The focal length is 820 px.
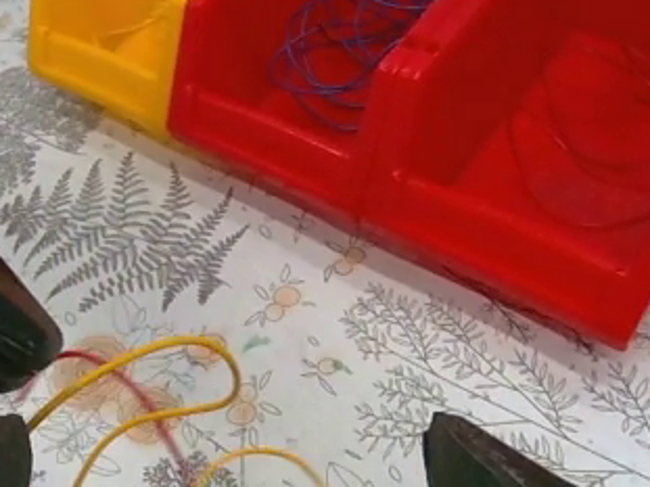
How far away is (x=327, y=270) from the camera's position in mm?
383

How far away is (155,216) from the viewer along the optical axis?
425mm

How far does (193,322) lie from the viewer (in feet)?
1.244

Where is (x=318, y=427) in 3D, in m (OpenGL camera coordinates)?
(-0.003, -0.076, -0.335)

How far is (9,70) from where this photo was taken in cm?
53.0

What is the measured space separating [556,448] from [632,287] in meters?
0.066

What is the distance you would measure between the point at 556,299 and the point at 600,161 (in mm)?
99

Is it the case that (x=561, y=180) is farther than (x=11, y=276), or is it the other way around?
(x=561, y=180)

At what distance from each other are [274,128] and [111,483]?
17.4cm

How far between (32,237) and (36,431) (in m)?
0.121

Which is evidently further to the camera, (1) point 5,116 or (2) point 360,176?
(1) point 5,116

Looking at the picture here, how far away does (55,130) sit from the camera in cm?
48.4

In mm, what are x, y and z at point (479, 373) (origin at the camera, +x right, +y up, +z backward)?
(62, -53, -337)

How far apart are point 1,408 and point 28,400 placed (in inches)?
0.58

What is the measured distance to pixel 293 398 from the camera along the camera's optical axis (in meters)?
0.345

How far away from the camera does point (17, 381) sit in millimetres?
128

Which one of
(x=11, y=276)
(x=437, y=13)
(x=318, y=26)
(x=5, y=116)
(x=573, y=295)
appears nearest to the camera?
(x=11, y=276)

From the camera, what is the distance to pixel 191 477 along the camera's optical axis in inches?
13.04

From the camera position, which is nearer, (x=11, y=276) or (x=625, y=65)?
(x=11, y=276)

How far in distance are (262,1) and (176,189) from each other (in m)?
0.103

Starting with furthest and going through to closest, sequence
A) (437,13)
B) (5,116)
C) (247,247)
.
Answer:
(5,116) > (247,247) > (437,13)

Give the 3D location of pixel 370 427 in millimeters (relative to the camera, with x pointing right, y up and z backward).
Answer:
(18, -75, -331)

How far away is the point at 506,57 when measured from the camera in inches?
15.14
